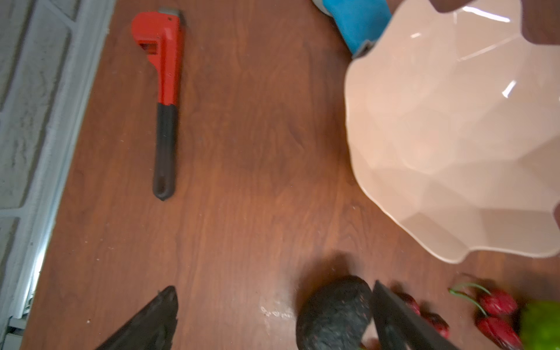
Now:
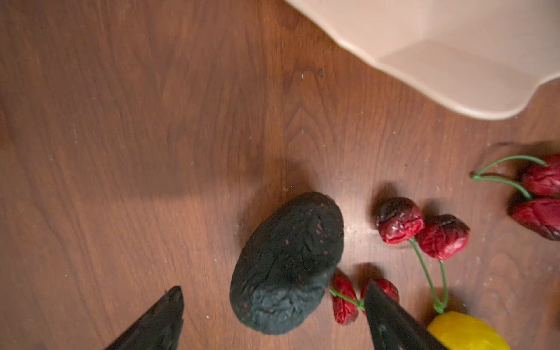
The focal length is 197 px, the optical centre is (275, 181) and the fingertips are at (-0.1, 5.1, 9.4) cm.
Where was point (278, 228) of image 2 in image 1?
[336, 292]
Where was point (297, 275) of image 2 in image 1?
[347, 324]
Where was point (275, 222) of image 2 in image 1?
[333, 288]
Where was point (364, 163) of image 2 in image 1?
[383, 265]
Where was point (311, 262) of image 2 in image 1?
[356, 318]
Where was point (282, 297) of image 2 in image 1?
[338, 337]
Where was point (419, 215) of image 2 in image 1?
[417, 308]
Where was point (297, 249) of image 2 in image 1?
[348, 308]
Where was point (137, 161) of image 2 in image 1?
[250, 229]
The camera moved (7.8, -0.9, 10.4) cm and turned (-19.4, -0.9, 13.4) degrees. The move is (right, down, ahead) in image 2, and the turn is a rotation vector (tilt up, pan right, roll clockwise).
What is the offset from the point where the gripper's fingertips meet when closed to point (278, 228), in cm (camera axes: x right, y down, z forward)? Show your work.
Match in image 1: (336, 292)
Lens distortion: small
Corrected for the turn = (336, 292) rotated by (19.4, 0.9, -13.4) degrees = (347, 202)
Parallax in x = 347 - 278 = 69 px
Pixels from centre = 347 - 275 = 72 px
Depth = (focal length * move right - pixels from centre * move ahead) / parallax = (197 * 7.8 - 72 * 10.4) / 69 = (1536.6 - 748.8) / 69 = 787.8 / 69 = 11.4 cm
Right of the camera = (x - centre x) * depth / focal length = (278 - 275) * 11.4 / 197 = 0.2 cm
Down from the camera = (y - centre y) * depth / focal length = (228 - 181) * 11.4 / 197 = 2.7 cm
From the fingertips = (right, down, depth) - fingertips = (0.2, 2.7, 11.4) - (-0.1, 5.1, 9.4) = (0.3, -2.4, 2.0) cm
Between the fingers? no
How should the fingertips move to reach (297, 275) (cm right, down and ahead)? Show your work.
Match in image 1: (347, 324)
Lens distortion: small
Corrected for the turn = (347, 324) rotated by (19.4, 0.9, -13.4) degrees = (360, 224)
Parallax in x = 360 - 297 = 63 px
Pixels from centre = 360 - 275 = 85 px
Depth = (focal length * move right - pixels from centre * move ahead) / parallax = (197 * 7.8 - 85 * 10.4) / 63 = (1536.6 - 884) / 63 = 652.6 / 63 = 10.4 cm
Right of the camera: about 1.1 cm
Down from the camera: about 4.7 cm
From the fingertips = (right, down, depth) - fingertips = (1.1, 4.7, 10.4) - (-0.1, 5.1, 9.4) = (1.2, -0.4, 1.0) cm
Between the fingers? maybe
